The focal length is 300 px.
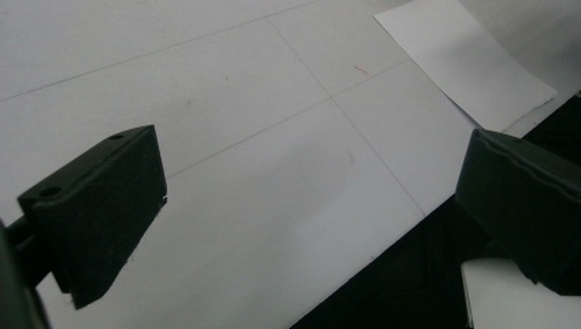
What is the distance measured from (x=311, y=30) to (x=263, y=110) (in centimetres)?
9.4

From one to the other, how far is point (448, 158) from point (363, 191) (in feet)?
0.256

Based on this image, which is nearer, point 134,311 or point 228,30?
point 134,311

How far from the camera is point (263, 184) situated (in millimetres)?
186

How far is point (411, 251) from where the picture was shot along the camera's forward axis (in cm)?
20.7

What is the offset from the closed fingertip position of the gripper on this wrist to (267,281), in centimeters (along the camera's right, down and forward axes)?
(-1.7, 6.9, 5.6)

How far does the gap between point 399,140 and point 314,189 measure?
0.080 metres

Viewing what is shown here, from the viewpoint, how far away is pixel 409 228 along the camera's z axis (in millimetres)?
193

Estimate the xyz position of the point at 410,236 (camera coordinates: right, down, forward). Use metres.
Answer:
(0.082, 0.049, 0.203)

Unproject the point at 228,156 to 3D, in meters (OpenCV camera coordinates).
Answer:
(-0.040, -0.005, 0.189)

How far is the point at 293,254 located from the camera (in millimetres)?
172

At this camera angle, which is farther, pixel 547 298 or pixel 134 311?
pixel 547 298

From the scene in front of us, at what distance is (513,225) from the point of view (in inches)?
2.40

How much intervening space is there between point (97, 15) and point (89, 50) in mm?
33

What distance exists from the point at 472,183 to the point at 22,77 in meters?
0.246

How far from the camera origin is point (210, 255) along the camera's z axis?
163 millimetres

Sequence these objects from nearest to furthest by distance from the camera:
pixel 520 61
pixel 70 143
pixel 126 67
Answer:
pixel 70 143 → pixel 126 67 → pixel 520 61

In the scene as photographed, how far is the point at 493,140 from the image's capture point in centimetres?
6.6

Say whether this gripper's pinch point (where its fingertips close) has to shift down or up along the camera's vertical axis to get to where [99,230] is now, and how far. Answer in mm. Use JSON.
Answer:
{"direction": "down", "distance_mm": 19}

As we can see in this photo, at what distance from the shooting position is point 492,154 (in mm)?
64

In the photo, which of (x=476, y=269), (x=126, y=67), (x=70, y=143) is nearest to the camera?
(x=70, y=143)

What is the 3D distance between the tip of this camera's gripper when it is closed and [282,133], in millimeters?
98

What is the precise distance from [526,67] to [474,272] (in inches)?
8.12

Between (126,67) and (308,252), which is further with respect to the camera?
(126,67)

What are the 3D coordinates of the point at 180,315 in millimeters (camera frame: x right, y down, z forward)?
(-56, 76, 149)

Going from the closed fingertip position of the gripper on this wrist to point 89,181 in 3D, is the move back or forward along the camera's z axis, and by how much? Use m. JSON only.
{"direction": "back", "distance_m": 0.048}

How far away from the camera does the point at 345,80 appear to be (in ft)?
0.774
